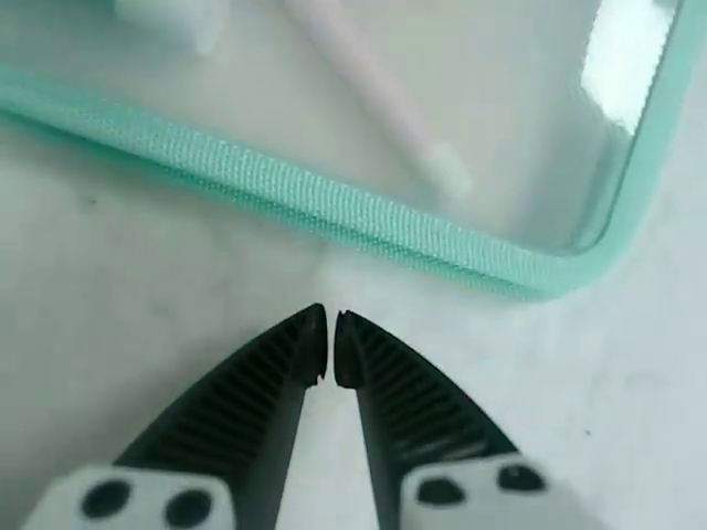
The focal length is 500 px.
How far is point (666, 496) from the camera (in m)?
0.170
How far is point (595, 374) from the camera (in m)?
0.170
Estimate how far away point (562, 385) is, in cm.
16.8
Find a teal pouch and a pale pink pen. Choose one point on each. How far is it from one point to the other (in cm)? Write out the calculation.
Teal pouch: pixel (554, 94), depth: about 17.0 cm
Pale pink pen: pixel (337, 39), depth: about 16.0 cm
Gap across the image: about 7.5 cm
Depth gap = 17.0 - 16.0 = 1.0 cm
Total distance = sqrt(gap across the image^2 + depth gap^2) = sqrt(7.5^2 + 1.0^2) = 7.6 cm
